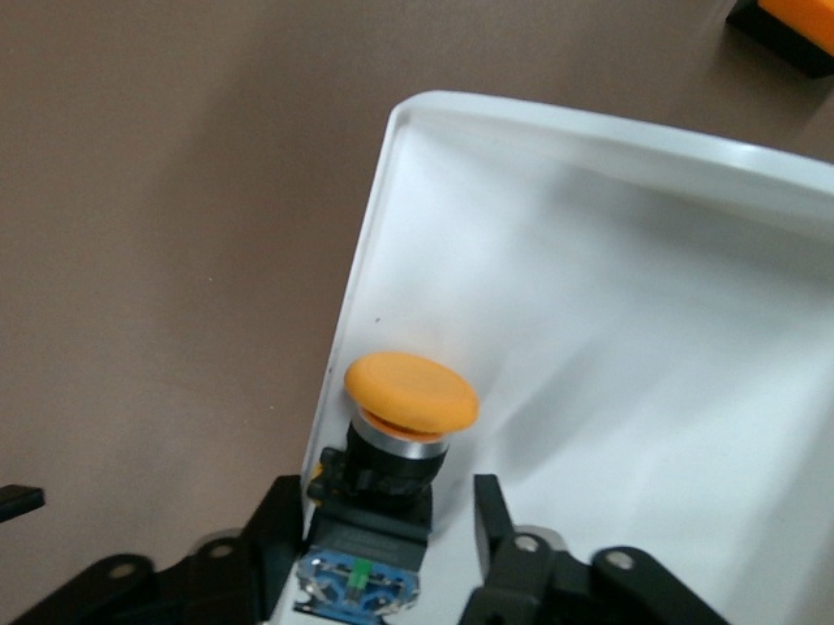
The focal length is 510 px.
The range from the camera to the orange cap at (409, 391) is 13 centimeters.
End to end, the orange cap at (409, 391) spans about 4 centimeters.
